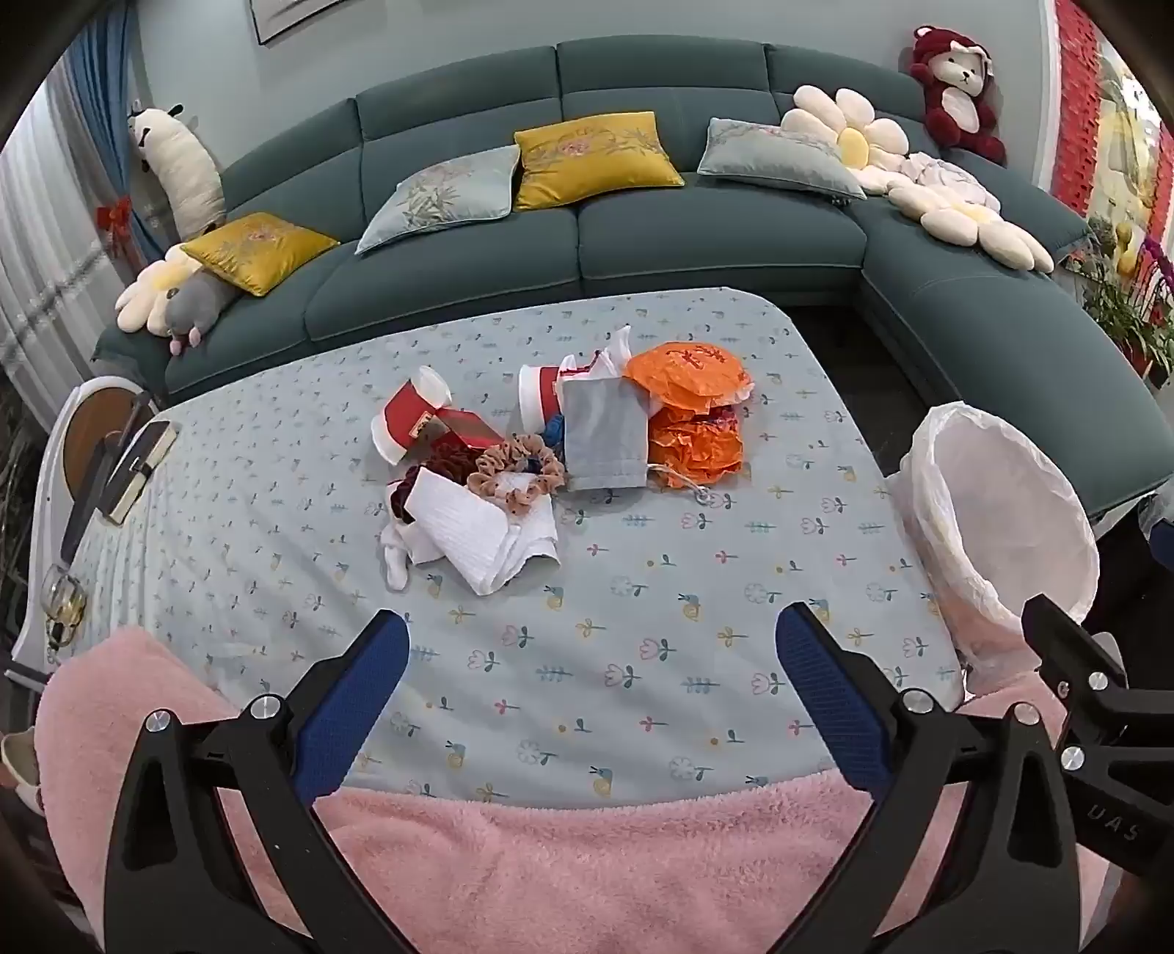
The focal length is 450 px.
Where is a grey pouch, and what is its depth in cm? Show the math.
Position in the image: (604, 434)
Edge pixels: (603, 379), (605, 488)
Size in pixels = sqrt((605 - 603)^2 + (488 - 379)^2) = 109 px
Real size ≈ 9.2 cm
Depth = focal length * real size / size in pixels = 450 * 9.2 / 109 = 38.0 cm
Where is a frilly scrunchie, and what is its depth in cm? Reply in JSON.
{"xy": [517, 470], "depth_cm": 39.5}
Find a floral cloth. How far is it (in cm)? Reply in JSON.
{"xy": [624, 660], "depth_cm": 28.4}
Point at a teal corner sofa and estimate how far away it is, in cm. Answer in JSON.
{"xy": [587, 243], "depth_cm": 88.8}
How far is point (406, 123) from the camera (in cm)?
108.2
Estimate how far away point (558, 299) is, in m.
0.941
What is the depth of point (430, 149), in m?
1.116
